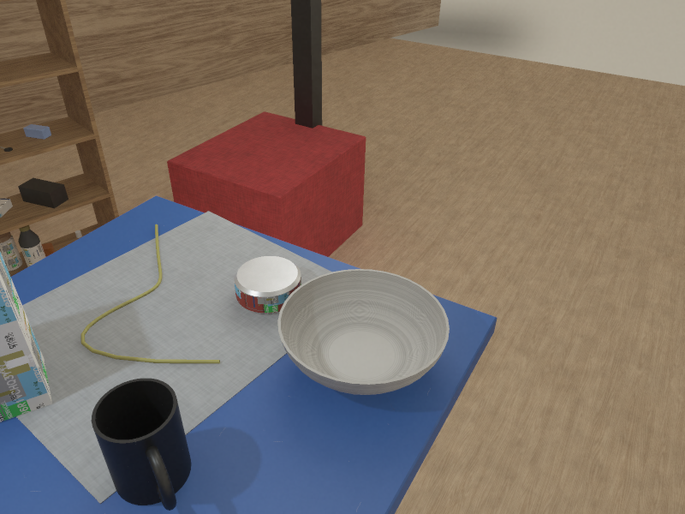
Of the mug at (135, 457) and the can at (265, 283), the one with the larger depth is the can.
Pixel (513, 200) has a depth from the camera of 2737 mm.
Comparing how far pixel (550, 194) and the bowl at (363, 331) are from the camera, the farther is pixel (550, 194).
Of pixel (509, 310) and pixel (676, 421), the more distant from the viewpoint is pixel (509, 310).
